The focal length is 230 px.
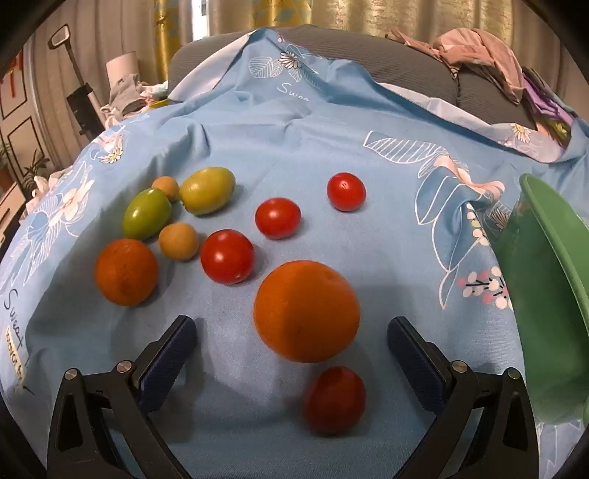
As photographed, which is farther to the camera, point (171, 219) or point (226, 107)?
point (226, 107)

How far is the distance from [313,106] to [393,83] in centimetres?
20.8

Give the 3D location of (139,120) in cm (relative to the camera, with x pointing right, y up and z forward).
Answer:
(-33.0, 28.4, 34.1)

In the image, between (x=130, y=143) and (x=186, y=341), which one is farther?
(x=130, y=143)

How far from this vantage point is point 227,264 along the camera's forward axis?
11.4 cm

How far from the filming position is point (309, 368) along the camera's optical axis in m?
0.10

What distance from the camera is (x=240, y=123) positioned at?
0.725ft

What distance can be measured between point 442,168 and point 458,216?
61mm

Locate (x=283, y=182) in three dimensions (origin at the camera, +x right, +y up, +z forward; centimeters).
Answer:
(-0.9, 6.2, 19.3)

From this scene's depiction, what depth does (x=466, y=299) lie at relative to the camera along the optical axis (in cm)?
10.1

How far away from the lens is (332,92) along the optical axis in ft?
1.25

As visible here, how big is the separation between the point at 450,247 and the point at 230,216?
16.6 cm

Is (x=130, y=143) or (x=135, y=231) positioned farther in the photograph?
(x=130, y=143)

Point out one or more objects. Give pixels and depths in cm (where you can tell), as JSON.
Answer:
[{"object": "big orange", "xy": [306, 310], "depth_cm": 7.8}, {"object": "dark red tomato", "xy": [334, 400], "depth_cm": 7.2}, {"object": "green bowl", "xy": [545, 295]}, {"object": "cloth", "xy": [331, 122]}]

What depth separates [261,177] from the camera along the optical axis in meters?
0.20

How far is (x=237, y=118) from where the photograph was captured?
234mm

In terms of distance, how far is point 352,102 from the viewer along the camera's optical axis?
39.1 cm

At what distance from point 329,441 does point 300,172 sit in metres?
0.20
